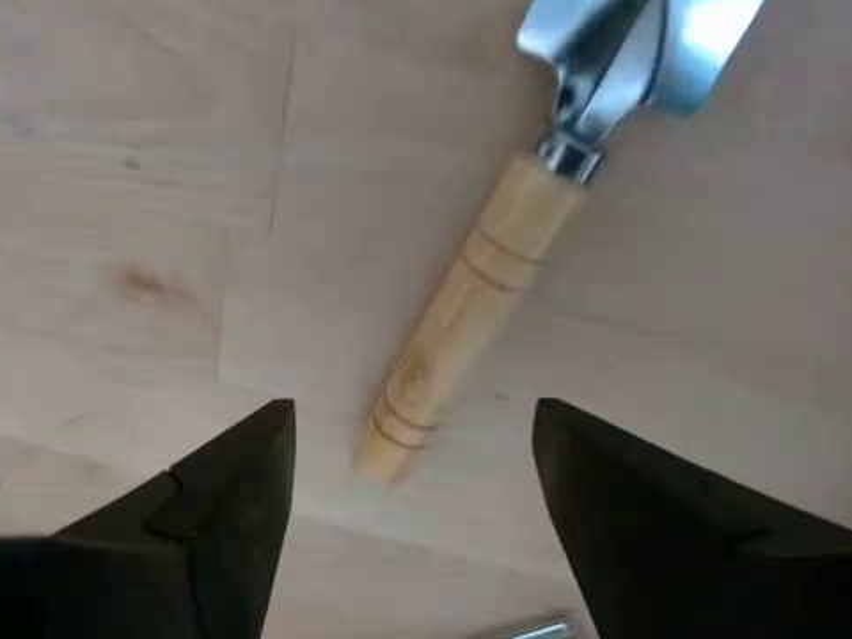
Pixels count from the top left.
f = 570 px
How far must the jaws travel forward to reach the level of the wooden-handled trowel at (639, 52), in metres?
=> about 0.023 metres
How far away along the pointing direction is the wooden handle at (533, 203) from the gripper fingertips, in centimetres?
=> about 2.9 centimetres
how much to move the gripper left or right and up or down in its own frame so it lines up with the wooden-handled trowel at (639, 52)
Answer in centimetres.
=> 4.3 centimetres right; 6.6 centimetres up
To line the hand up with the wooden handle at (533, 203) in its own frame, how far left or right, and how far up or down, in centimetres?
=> 2.8 centimetres right; 3.7 centimetres up
